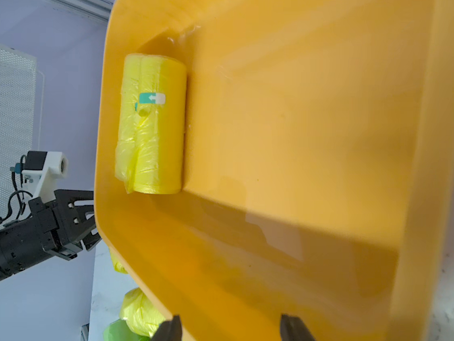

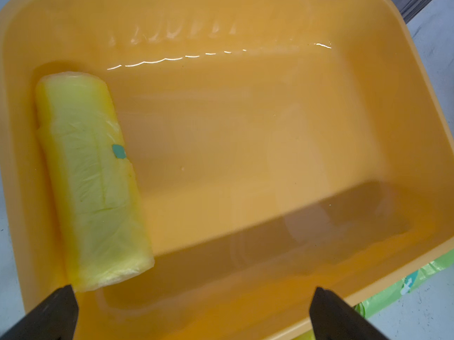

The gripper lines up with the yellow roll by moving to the left.
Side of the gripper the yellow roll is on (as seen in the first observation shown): left
